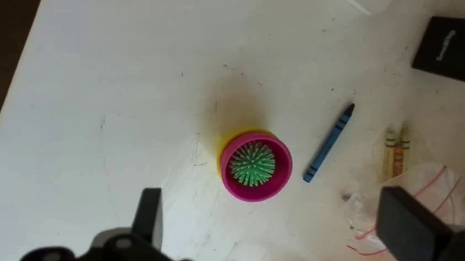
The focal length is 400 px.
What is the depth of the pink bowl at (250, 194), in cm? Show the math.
True size ≈ 5.9 cm
Edge pixels: (222, 179), (289, 152)
Apparent size = √((289 − 222)² + (179 − 152)²) = 72 px
Distance from the camera = focal length × true size ÷ apparent size = 400 × 5.9 ÷ 72 = 32.8 cm
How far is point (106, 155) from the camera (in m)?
0.360
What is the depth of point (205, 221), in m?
0.402
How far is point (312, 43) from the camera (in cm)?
35.3
